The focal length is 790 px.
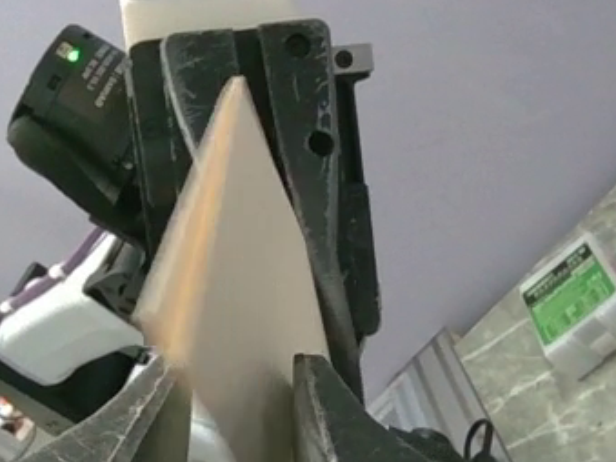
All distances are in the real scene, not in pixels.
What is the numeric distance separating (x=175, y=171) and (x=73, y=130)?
8.7cm

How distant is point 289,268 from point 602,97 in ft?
2.270

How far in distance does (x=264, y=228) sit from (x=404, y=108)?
2.048 ft

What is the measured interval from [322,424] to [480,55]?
2.317 ft

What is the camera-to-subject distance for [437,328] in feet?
2.875

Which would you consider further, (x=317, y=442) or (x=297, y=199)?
(x=297, y=199)

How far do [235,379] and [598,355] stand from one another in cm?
59.1

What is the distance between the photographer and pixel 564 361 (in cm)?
67.2

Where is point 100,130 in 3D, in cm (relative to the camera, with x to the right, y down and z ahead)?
(-8.2, -4.0, 31.0)

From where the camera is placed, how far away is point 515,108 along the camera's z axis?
0.788m

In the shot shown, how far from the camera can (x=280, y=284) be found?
17.5 centimetres

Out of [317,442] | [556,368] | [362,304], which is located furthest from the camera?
[556,368]

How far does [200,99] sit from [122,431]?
0.146 m

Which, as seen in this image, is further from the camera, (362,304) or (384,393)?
(384,393)

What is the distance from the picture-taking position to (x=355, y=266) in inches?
10.04

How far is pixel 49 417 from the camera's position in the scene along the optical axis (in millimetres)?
570

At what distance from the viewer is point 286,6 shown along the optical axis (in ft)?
0.867

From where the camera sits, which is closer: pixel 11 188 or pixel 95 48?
pixel 95 48

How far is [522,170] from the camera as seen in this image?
0.813 m

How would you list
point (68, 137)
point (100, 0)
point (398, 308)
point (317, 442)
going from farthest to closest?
point (398, 308) > point (100, 0) > point (68, 137) > point (317, 442)

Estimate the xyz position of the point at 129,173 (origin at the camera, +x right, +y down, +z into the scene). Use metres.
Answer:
(-0.072, -0.023, 0.317)

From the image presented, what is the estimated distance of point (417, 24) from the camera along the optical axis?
0.745 meters

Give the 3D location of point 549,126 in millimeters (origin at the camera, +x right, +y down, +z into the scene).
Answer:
(239, -103, 799)
